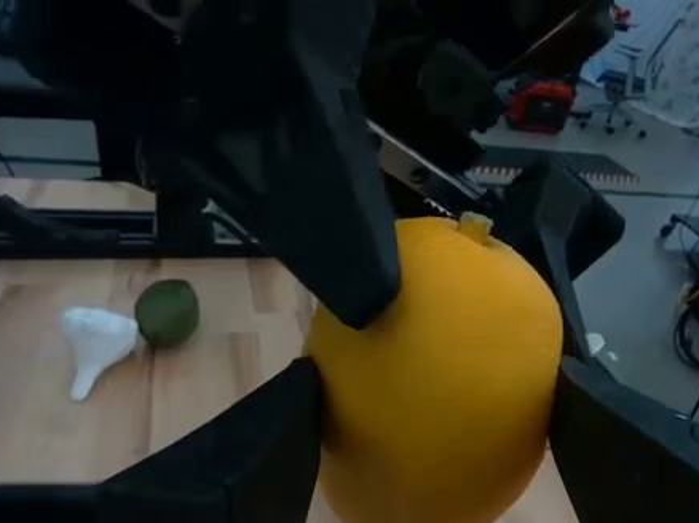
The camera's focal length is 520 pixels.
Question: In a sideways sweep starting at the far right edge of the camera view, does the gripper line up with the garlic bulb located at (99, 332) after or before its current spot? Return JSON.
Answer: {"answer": "after"}

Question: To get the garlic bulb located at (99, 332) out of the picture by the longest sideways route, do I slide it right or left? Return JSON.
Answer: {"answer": "right"}

